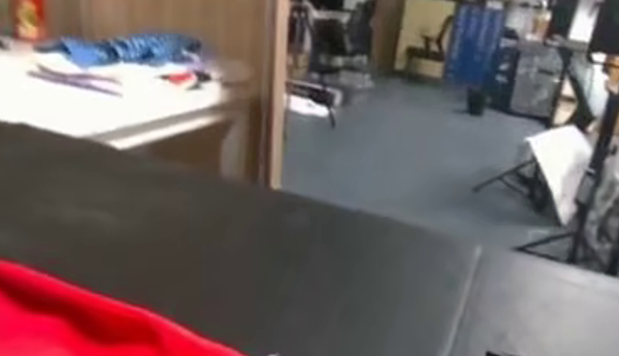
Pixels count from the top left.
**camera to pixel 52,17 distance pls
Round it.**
It's about 1.5 m away.

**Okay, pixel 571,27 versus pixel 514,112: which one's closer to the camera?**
Pixel 571,27 is in front.

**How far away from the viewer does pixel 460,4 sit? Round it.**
Approximately 6.9 m.

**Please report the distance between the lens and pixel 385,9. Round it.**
I'd say 7.1 m.

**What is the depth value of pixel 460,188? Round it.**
About 3.3 m.

